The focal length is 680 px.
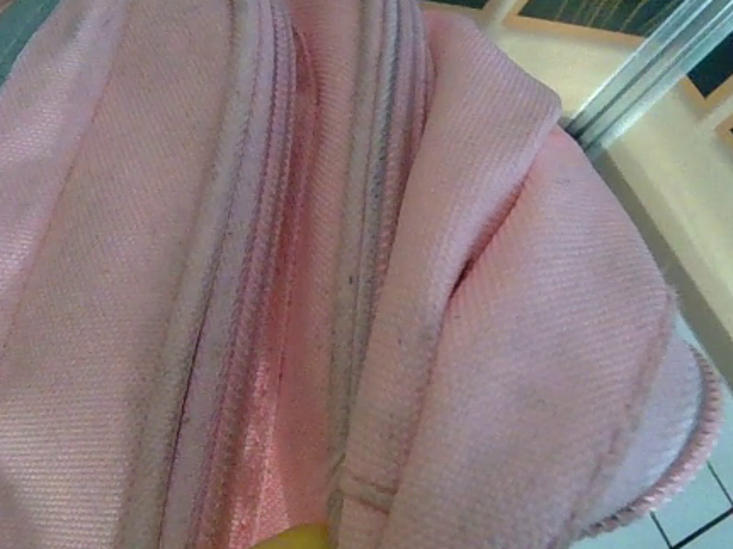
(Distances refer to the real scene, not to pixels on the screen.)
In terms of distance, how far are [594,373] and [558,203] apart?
0.067 ft

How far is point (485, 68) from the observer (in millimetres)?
90

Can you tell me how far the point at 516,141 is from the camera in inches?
3.19

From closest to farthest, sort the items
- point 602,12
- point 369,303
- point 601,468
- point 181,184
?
point 601,468 < point 369,303 < point 181,184 < point 602,12

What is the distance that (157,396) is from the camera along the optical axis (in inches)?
3.87

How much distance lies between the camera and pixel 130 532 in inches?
3.65

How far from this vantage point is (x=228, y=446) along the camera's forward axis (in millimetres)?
98

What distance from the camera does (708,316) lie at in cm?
71.8

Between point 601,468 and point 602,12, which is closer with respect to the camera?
point 601,468

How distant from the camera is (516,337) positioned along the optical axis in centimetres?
6.9

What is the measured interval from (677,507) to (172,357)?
1.745ft

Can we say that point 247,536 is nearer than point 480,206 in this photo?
No

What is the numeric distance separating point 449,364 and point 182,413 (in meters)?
0.047

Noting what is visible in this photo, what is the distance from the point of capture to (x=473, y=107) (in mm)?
86

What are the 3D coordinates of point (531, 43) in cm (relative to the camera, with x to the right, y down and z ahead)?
(15.1, -21.2, 63.7)

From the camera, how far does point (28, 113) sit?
0.127 metres

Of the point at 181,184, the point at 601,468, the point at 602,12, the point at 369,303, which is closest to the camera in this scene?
the point at 601,468

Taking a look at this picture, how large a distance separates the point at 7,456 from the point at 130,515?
0.086ft

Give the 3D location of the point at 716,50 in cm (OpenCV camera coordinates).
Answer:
(35.6, -22.7, 70.9)

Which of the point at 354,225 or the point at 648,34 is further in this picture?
the point at 648,34

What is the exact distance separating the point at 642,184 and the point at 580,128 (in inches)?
3.78

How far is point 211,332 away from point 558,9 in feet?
1.963

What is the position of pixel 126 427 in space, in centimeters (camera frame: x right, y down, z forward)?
(-3.6, 2.3, 9.8)
